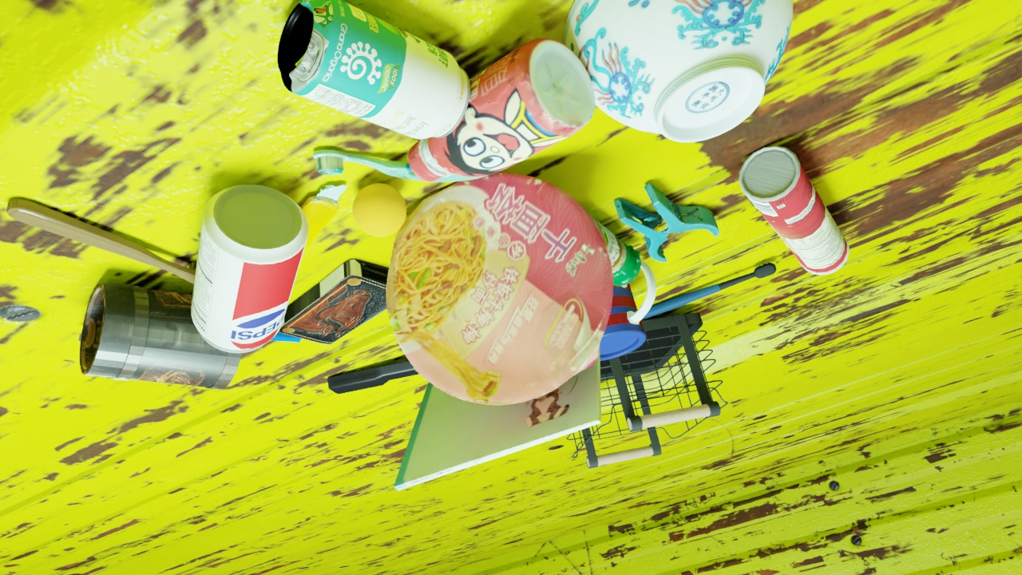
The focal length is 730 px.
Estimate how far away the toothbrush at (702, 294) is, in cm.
85.8
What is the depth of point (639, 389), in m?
0.887
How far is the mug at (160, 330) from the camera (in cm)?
62.8
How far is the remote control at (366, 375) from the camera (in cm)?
86.8
